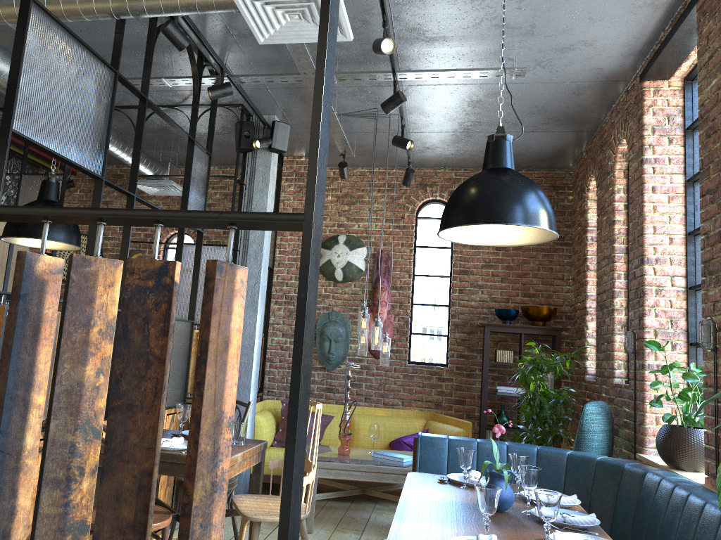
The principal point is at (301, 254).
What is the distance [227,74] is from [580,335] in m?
3.85

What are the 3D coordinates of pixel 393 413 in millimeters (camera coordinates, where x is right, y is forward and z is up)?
(924, 6226, -1605)

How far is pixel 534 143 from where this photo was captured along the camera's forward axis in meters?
5.71

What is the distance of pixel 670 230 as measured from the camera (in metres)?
3.90

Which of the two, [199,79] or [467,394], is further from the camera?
[467,394]

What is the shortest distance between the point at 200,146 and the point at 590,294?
3615 mm

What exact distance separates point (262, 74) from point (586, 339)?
3590 mm

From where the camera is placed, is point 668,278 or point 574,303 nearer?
point 668,278

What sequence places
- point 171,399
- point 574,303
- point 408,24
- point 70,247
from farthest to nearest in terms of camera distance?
point 574,303
point 70,247
point 171,399
point 408,24

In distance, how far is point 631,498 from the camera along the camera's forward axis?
10.3 ft

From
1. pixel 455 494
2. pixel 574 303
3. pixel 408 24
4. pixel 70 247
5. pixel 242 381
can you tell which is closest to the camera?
pixel 455 494

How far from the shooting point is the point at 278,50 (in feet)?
14.2

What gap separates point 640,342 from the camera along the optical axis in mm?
3881

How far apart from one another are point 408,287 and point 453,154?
1437 millimetres

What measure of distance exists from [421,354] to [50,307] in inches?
238

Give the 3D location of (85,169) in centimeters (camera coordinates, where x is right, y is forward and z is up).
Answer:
(-107, 308, 42)

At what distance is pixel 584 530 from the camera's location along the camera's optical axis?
2472 mm

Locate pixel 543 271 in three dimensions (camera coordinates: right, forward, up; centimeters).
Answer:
(243, 624, -17)

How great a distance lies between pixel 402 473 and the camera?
176 inches

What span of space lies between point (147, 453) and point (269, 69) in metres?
4.27

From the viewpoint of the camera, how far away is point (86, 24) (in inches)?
164

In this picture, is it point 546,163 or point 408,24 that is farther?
point 546,163

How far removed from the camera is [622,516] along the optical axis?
3157 mm
